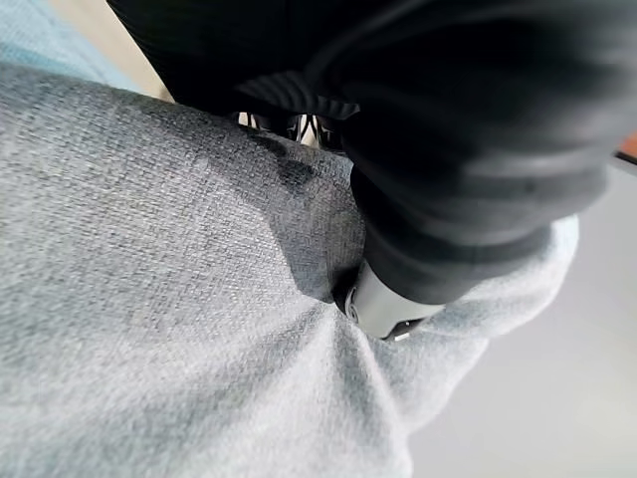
[INFO] distant one of the spot at pixel x=43, y=241, the spot at pixel x=436, y=378: spot at pixel x=436, y=378
[INFO] depth to the spot at pixel x=122, y=243 (m): 0.064
[INFO] distance from camera to the spot at pixel x=115, y=184 (m): 0.063
[INFO] measured distance the spot at pixel x=286, y=161 to the spot at pixel x=43, y=241 (m): 0.054
[INFO] distance camera to the spot at pixel x=278, y=381 (m): 0.091
[INFO] the spot at pixel x=143, y=281 distance from lens (m): 0.067
